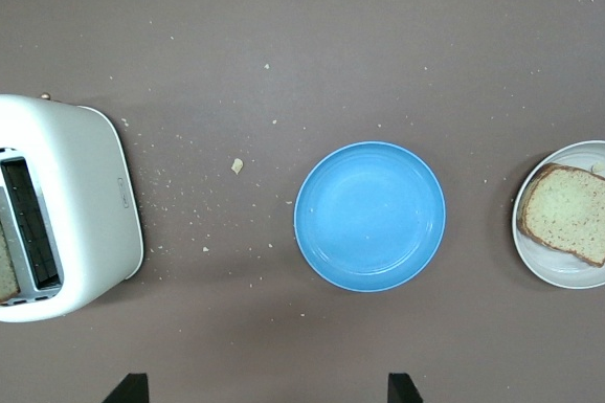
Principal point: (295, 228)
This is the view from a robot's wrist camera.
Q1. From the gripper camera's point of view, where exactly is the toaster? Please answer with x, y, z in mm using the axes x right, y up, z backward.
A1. (-232, 68, -379)

